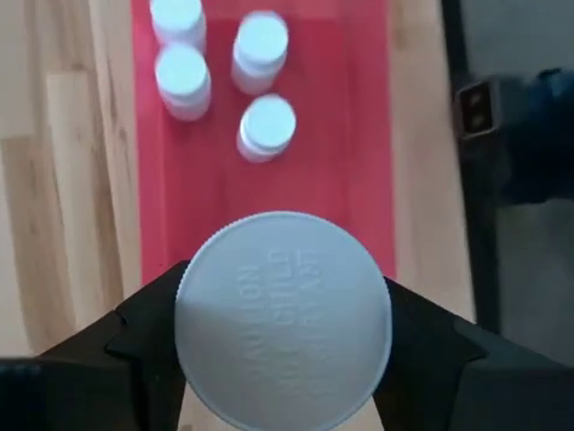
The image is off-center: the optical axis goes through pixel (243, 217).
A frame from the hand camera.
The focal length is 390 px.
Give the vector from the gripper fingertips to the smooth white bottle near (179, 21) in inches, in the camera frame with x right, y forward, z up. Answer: (-2.1, 6.4, 6.1)
